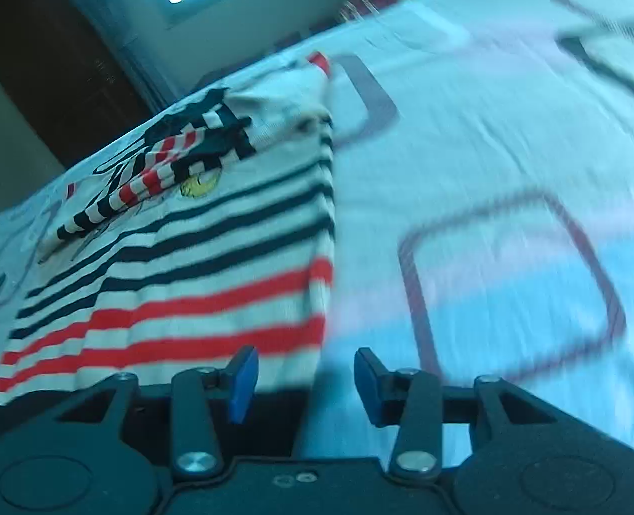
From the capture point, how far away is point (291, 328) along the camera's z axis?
0.674 ft

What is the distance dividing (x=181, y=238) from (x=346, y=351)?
18.4 cm

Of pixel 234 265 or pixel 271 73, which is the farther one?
pixel 271 73

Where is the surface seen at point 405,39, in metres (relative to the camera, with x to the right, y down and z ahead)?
(0.113, -0.280, 0.410)

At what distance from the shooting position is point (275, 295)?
0.228 meters

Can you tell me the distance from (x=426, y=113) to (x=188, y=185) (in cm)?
23.9

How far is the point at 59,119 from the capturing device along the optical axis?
181.2 centimetres

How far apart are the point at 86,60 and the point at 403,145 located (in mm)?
2174

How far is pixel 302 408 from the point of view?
173 mm

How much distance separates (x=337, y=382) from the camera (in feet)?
0.587

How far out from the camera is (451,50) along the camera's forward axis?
34.7 cm

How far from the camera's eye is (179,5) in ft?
5.008

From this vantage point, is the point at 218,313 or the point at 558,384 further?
the point at 218,313

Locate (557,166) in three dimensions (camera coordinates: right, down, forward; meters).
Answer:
(0.154, -0.060, 0.199)

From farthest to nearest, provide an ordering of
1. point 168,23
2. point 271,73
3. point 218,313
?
1. point 168,23
2. point 271,73
3. point 218,313

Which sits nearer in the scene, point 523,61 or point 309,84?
point 523,61

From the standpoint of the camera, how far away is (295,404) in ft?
0.574

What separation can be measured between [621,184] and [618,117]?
74mm

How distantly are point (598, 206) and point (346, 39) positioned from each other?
1.477ft

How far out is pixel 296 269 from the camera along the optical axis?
0.764ft

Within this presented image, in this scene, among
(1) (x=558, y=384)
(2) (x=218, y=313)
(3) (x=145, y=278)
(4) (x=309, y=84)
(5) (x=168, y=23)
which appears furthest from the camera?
(5) (x=168, y=23)

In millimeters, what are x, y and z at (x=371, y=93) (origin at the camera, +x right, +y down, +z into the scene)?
(54, -163, 344)

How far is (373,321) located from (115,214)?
1.128 ft
